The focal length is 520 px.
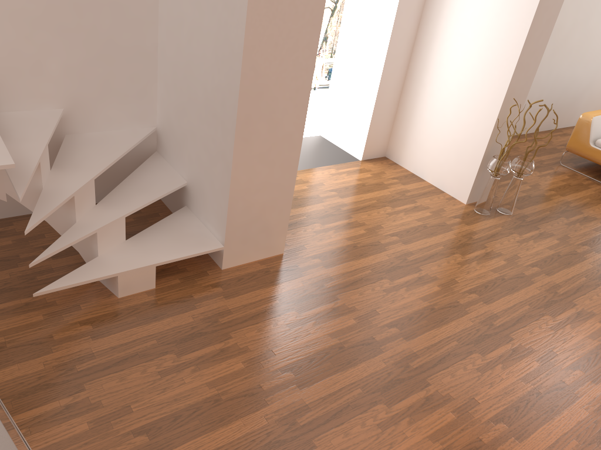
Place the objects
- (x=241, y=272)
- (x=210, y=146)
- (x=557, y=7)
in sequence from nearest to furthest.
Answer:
1. (x=210, y=146)
2. (x=241, y=272)
3. (x=557, y=7)

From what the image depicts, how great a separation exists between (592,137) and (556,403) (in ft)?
13.7

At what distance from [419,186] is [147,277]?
2.98 metres

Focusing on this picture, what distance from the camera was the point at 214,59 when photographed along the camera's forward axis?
3005mm

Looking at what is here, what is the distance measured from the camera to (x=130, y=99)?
369cm

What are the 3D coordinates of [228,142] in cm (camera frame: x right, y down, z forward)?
(-42, -48, 306)

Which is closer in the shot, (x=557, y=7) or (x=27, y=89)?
(x=27, y=89)

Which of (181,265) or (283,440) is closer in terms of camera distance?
(283,440)

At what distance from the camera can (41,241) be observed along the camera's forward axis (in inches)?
135

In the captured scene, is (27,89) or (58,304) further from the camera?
(27,89)

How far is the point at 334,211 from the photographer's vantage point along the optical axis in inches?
174

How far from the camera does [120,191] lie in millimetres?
3393

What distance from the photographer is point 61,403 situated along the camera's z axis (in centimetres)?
240

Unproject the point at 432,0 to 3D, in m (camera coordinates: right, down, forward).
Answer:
(1.22, -2.07, 4.80)

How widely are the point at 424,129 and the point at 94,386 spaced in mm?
3866

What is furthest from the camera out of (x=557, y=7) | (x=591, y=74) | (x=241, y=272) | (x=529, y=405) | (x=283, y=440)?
(x=591, y=74)

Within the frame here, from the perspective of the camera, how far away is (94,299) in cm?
303

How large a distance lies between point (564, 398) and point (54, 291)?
2.88m

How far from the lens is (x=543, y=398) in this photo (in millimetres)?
2911

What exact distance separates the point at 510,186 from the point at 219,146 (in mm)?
2915

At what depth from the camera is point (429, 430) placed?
8.52 ft

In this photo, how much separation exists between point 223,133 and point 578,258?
10.5 feet

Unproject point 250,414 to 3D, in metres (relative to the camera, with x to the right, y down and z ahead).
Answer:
(-0.24, 0.92, 2.51)
